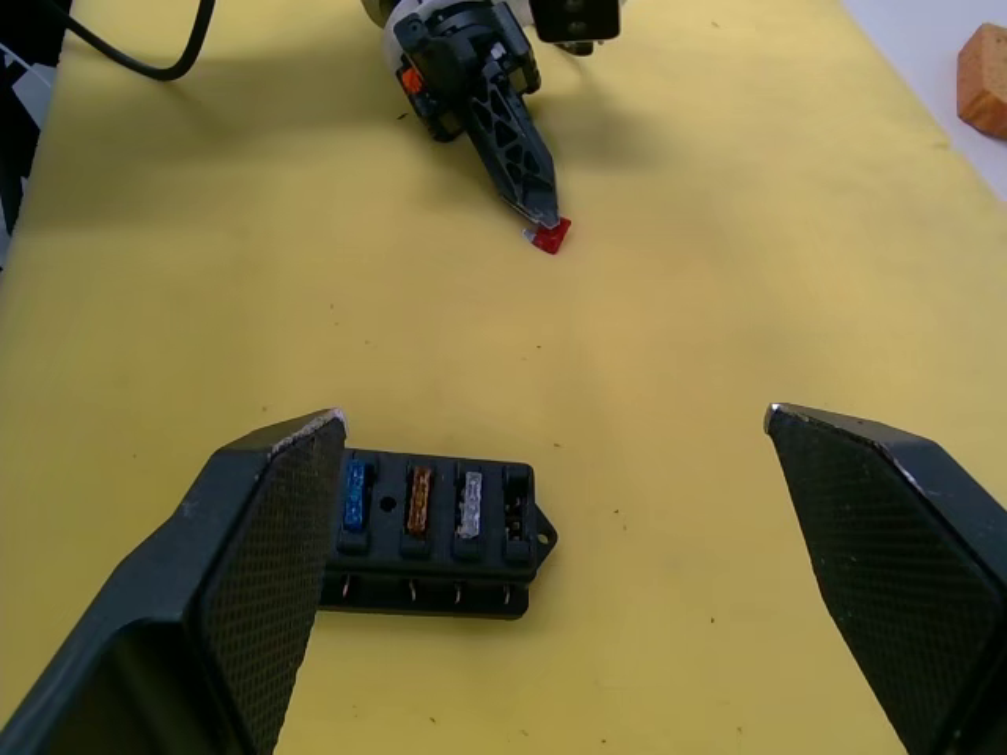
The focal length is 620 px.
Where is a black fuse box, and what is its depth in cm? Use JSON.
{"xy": [438, 535], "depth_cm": 17.9}
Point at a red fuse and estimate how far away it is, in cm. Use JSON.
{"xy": [546, 239], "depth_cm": 27.1}
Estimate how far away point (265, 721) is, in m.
0.069
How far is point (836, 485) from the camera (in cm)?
8.5
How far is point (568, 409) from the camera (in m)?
0.228
